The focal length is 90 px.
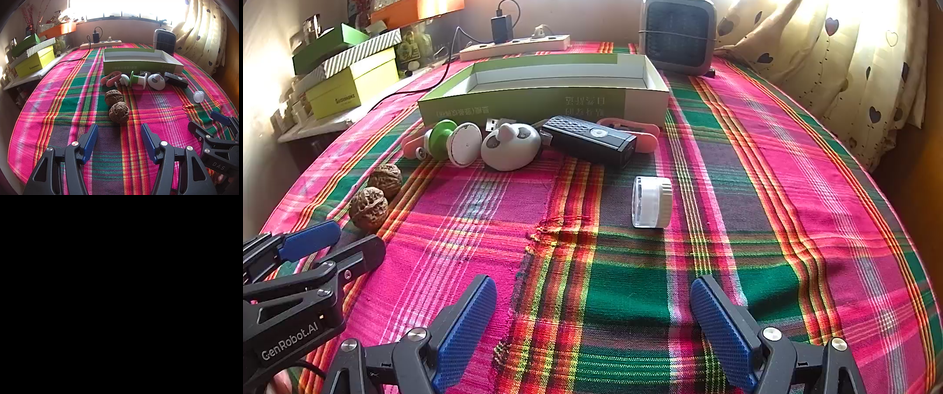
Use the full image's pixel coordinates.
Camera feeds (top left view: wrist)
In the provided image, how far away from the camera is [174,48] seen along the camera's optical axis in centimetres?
33.8

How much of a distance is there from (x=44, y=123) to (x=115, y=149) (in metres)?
0.13

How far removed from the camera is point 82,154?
0.07 m

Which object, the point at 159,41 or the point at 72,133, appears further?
the point at 159,41

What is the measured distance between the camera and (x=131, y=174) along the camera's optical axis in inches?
3.21

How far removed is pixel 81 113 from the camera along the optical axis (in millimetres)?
144

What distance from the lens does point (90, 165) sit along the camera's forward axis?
0.289 feet

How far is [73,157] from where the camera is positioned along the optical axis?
0.06 metres

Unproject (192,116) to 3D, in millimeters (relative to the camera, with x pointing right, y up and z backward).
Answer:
(141, -27, -134)

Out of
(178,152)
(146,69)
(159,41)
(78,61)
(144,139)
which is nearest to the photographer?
(178,152)

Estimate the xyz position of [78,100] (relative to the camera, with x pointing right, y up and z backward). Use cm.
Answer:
(-7.8, 0.2, -16.4)

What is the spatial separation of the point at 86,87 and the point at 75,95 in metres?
0.03

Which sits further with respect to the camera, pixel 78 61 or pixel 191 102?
pixel 78 61

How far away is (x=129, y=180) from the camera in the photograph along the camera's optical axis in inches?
2.98

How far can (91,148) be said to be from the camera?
83mm

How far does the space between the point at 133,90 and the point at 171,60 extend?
0.22 m

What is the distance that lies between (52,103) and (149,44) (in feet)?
2.44
